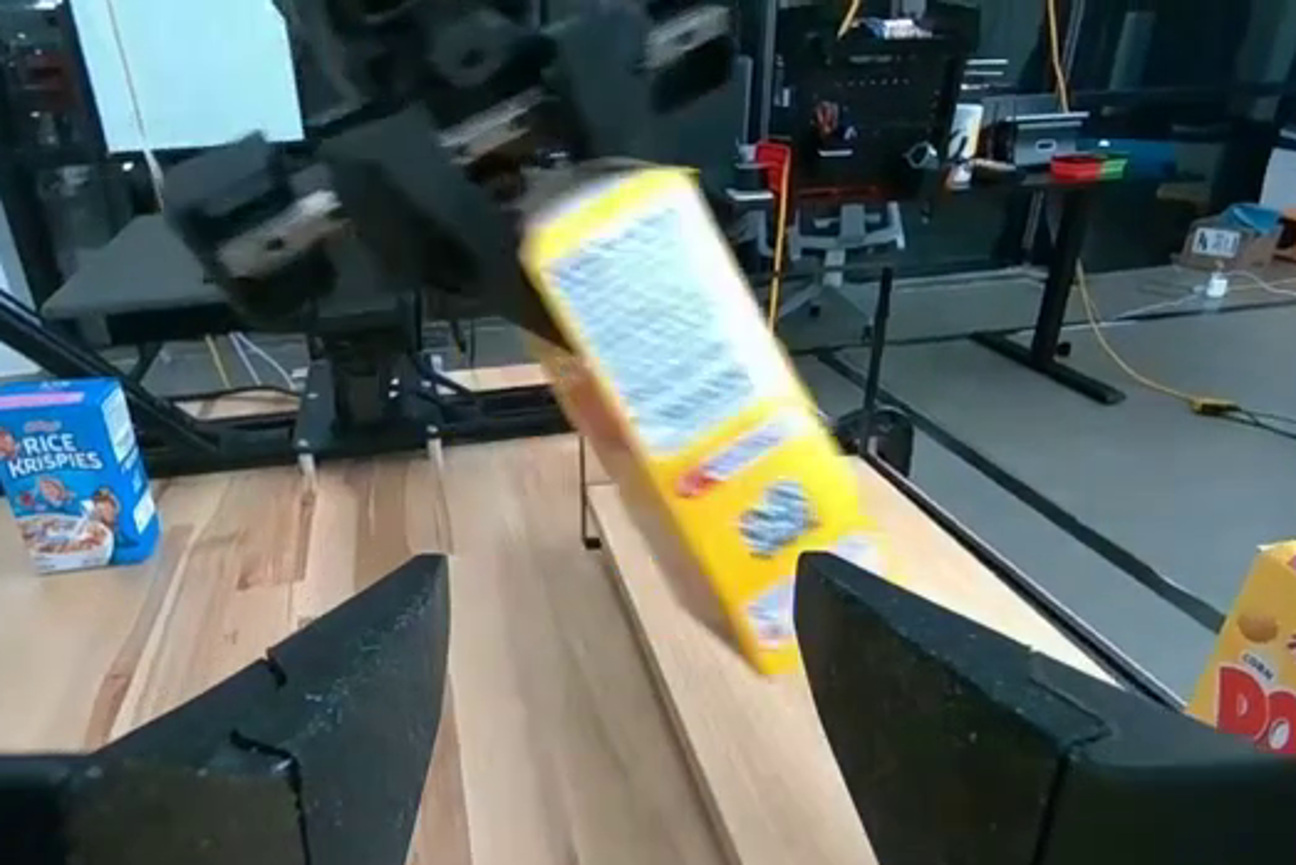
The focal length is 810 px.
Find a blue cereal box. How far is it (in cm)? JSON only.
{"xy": [53, 422], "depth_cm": 50.3}
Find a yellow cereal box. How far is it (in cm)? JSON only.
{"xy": [1265, 692], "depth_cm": 23.0}
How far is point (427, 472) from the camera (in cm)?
66.8
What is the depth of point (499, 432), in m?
0.718
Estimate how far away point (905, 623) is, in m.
0.082
